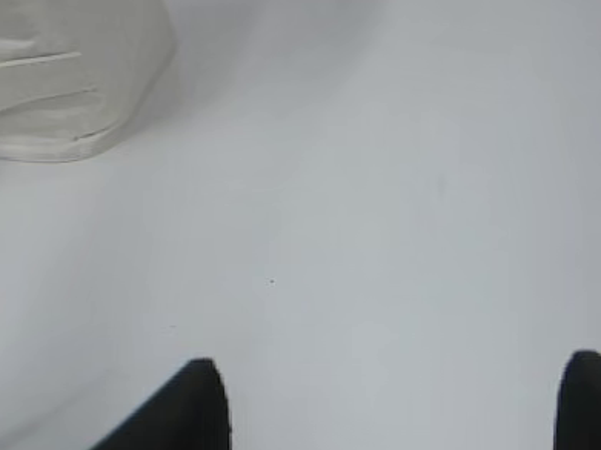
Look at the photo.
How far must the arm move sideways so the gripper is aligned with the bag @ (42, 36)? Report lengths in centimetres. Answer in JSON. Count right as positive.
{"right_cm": -16.1}
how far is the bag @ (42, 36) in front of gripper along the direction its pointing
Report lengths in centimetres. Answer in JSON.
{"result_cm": 27.6}
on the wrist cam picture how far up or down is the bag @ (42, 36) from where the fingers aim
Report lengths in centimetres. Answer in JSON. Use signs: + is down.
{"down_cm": -2.1}
